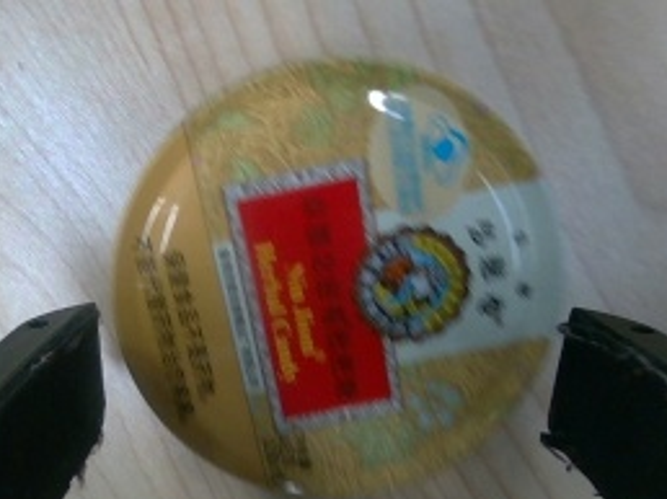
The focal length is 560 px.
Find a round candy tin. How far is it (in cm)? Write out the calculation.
Pixel: (337, 265)
Endpoints: (115, 279), (559, 279)
Size in the image = 559 − 115 = 444 px
Actual size ≈ 6.9 cm
Distance = focal length × actual size ÷ size in the image = 560 × 6.9 ÷ 444 = 8.7 cm
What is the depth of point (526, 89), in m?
0.101
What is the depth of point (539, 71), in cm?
10.0
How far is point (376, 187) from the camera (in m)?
0.082
